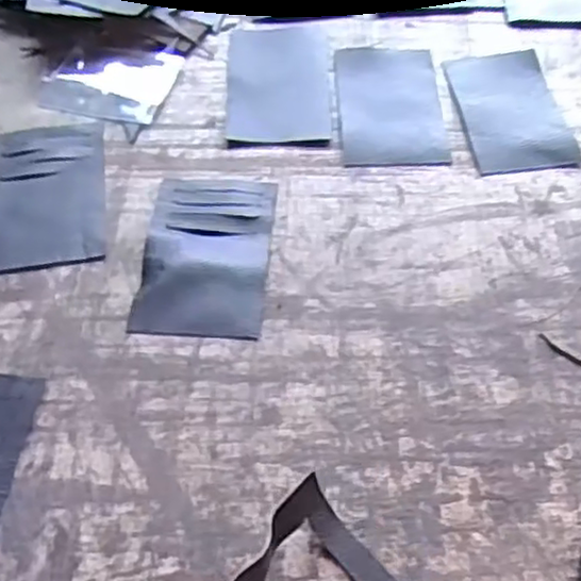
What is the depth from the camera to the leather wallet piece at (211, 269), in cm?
46.4
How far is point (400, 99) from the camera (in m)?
0.552
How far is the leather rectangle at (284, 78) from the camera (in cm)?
56.0
